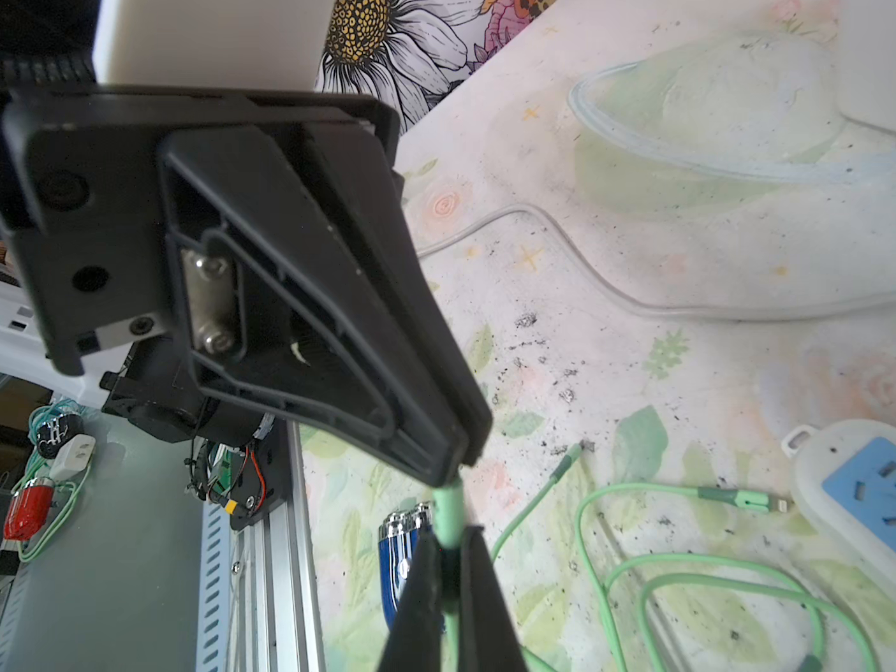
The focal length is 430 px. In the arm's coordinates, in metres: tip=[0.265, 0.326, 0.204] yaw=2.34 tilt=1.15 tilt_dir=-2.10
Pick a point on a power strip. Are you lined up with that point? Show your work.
Power strip: at (894, 511)
Where the gripper would land if lowered vertically: (634, 599)
Error right in the image ≈ 0.117 m
Error up in the image ≈ 0.027 m
Image right, in the arm's axes = (cos(yaw), sin(yaw)) = (cos(2.34), sin(2.34)) = (-0.696, 0.718)
Image up, in the arm's axes = (-sin(yaw), cos(yaw)) = (-0.718, -0.696)
Move = error right × image right + error up × image up = 0.117 × (-0.696, 0.718) + 0.027 × (-0.718, -0.696) = (-0.101, 0.065) m
New position = tip + move = (0.265, 0.326) + (-0.101, 0.065) = (0.164, 0.391) m
Distance to move = √((-0.101)² + 0.065²) = 0.120 m
Lined up (within 0.02 m)? 0.120 ≥ 0.02, so no
